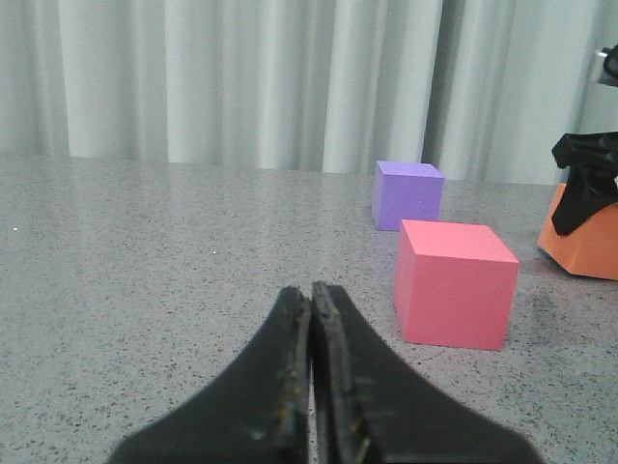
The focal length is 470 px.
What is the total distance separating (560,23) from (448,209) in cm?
32.3

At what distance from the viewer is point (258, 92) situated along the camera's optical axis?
27.48 inches

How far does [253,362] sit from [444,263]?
217mm

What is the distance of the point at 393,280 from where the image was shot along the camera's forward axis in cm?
37.9

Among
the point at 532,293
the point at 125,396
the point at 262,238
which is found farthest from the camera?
the point at 262,238

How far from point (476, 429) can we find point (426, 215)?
17.08 inches

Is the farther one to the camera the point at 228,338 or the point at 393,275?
the point at 393,275

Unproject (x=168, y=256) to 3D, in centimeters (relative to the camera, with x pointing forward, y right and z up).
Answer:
(40.0, -11.9, -3.9)

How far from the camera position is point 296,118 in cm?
72.9

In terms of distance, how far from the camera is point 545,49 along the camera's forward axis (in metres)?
0.674

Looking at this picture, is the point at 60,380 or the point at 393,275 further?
the point at 393,275

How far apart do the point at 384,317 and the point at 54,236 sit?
0.988ft

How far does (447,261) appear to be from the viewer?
27.9 cm

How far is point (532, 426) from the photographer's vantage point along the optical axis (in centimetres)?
23.6

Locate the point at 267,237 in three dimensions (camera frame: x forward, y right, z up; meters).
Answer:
(0.452, -0.040, -0.026)

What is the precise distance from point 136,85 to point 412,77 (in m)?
0.409

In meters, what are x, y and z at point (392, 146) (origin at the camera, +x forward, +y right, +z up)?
(0.723, 0.126, 0.098)

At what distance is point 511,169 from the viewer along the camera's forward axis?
2.418 feet

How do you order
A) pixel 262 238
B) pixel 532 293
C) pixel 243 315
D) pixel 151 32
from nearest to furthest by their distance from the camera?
pixel 243 315 → pixel 532 293 → pixel 262 238 → pixel 151 32

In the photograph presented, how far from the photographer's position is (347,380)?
0.248 ft

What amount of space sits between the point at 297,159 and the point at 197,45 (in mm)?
221

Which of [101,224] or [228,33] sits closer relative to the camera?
[101,224]

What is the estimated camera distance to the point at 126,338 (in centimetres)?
28.5
